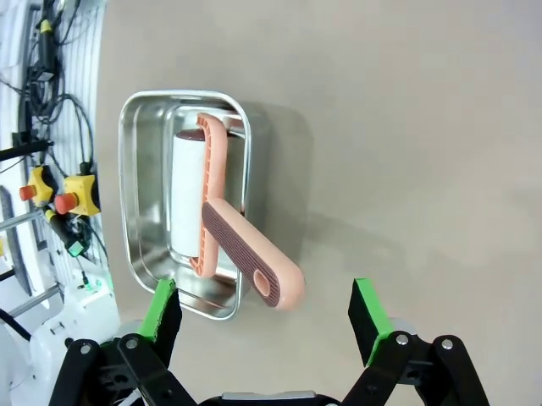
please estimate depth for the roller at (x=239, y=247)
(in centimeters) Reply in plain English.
The depth of the roller at (x=239, y=247) is 17.6 cm.
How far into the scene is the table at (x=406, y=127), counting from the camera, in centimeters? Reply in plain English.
The distance from the camera to the table at (x=406, y=127) is 20.3 cm.
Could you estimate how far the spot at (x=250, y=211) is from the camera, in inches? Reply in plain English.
From the viewpoint of this photo, the spot at (x=250, y=211) is 8.7 in away.
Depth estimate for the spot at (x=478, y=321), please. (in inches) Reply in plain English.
The spot at (x=478, y=321) lies at roughly 8.4 in from the camera.
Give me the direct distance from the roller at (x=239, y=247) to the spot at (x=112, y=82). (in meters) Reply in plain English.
distance from the roller at (x=239, y=247) to the spot at (x=112, y=82) is roughly 0.265 m
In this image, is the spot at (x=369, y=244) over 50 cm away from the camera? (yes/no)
no
